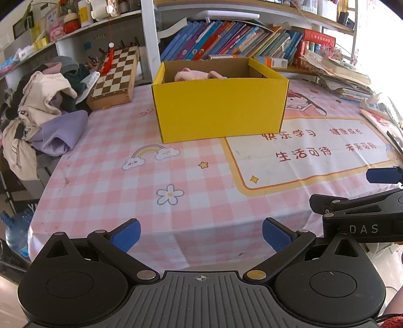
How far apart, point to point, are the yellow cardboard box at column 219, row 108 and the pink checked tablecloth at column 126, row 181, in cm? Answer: About 19.6 cm.
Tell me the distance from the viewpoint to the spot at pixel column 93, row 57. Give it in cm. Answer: About 65.5 cm.
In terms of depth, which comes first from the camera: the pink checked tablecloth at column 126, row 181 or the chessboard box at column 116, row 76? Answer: The pink checked tablecloth.
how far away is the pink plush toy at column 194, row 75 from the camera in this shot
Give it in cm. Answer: About 39.5 cm.
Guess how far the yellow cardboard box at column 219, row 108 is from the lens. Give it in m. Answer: About 0.308 m.
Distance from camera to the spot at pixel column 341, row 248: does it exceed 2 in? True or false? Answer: True.
